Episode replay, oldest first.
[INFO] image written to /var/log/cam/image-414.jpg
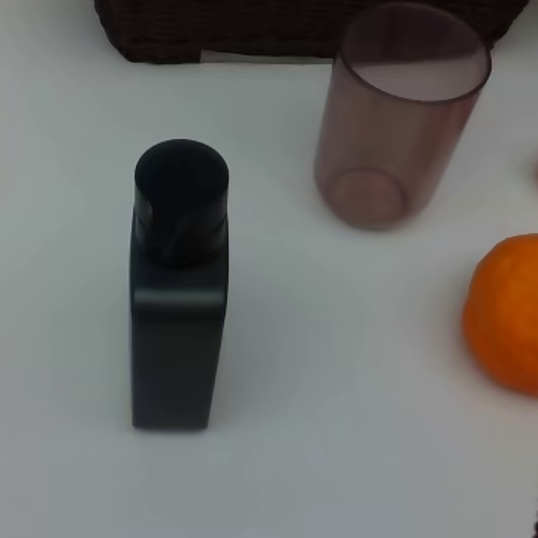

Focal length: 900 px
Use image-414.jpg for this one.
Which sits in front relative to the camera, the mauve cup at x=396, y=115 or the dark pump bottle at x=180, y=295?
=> the dark pump bottle
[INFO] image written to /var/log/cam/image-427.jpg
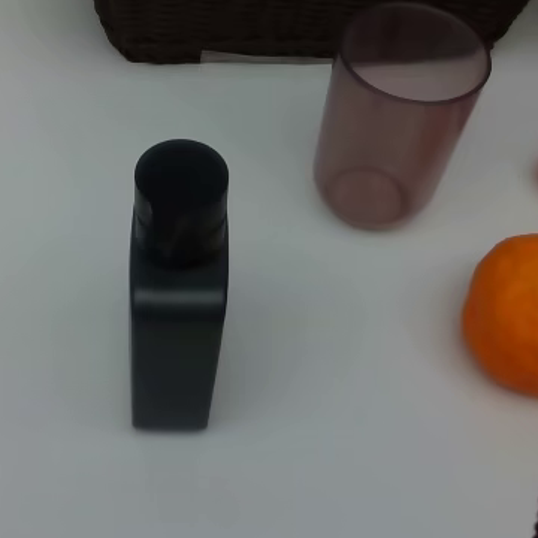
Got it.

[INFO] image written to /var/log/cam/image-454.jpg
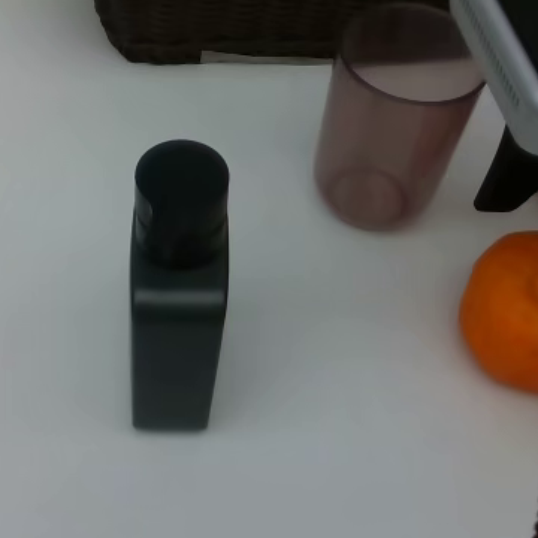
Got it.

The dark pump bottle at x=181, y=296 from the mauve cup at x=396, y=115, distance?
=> 14.7 centimeters
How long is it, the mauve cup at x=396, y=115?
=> 11.5 centimeters
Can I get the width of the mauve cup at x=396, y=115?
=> 6.2 centimeters
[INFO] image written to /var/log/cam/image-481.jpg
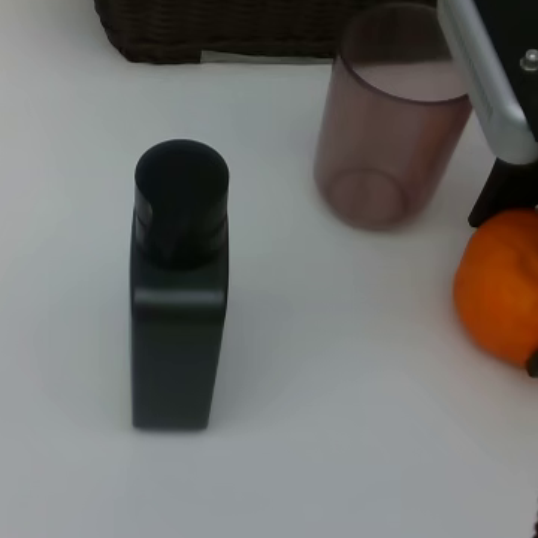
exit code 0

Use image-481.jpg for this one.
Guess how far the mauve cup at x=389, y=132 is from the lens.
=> 39.9 centimeters
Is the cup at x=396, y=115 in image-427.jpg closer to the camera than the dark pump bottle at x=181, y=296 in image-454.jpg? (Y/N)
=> N
